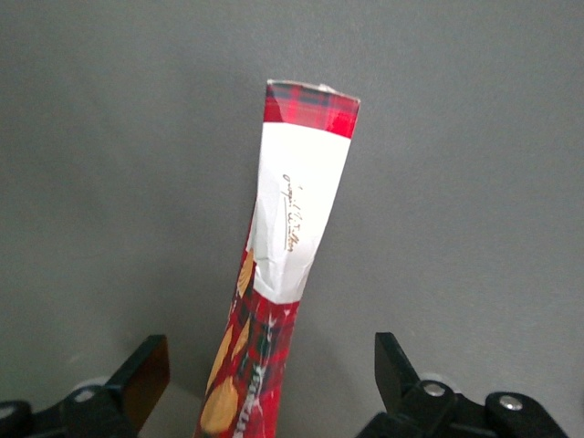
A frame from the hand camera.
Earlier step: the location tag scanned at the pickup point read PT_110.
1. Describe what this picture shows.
A long red plaid and white package with pictures of golden-brown cookies on it is against a grey surface, with two black gripper fingers at the bottom of the view.
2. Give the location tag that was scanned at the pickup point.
The location tag scanned at the pickup point was PT_110.
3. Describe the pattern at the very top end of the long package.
It has a red and dark plaid pattern.
4. Okay, the point at (x=267, y=14) versus the box near (x=297, y=210): which one's closer to the camera?
the box near (x=297, y=210)
5. Work out how far the point at (x=262, y=275) is from the box near (x=297, y=210). [cm]
3.1 centimeters
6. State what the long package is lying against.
The long package is against a plain grey surface.
7. From the camera, how far is the point at (x=28, y=229)? [cm]
25.0 centimeters
